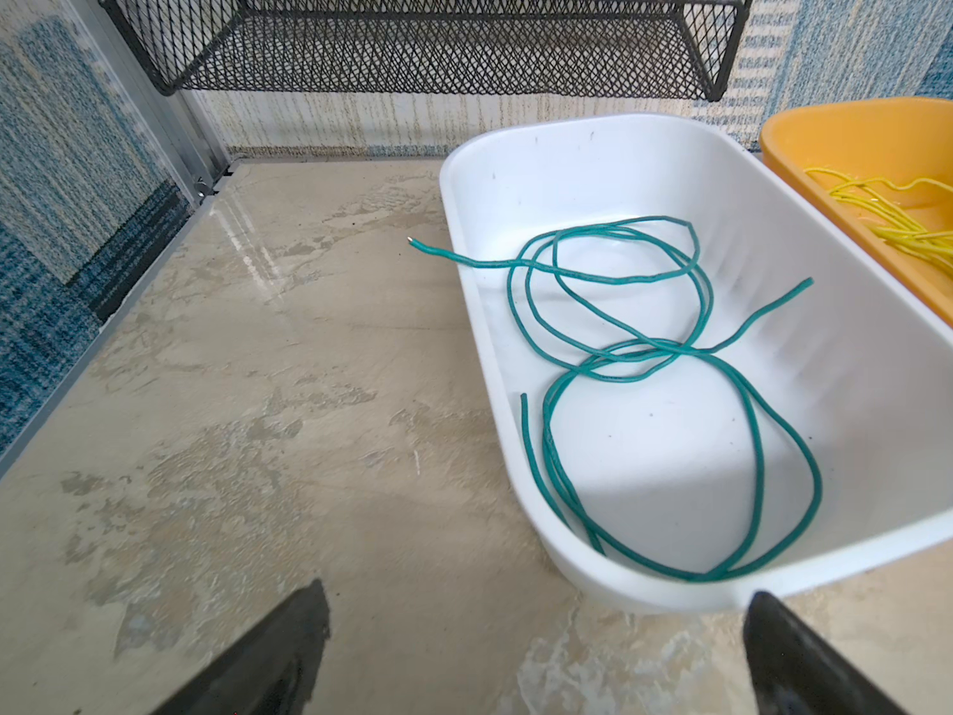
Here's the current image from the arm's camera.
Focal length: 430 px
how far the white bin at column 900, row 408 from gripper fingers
It's 160 mm.
